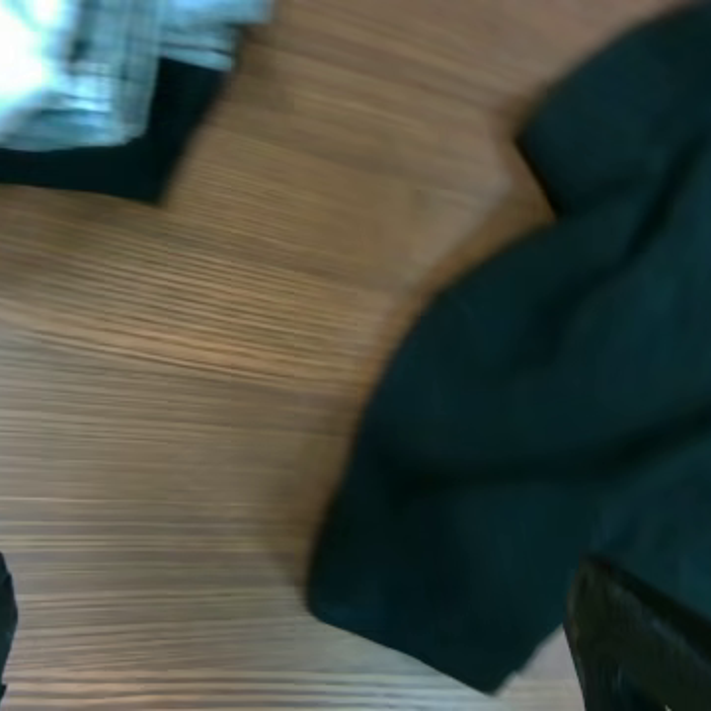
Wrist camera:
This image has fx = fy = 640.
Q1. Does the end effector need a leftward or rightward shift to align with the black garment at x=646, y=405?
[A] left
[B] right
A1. B

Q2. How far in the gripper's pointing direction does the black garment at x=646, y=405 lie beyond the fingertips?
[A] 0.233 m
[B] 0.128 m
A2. A

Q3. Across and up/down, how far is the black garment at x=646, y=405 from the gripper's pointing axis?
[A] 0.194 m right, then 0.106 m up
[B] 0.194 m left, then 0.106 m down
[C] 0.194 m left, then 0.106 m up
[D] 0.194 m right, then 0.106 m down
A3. D

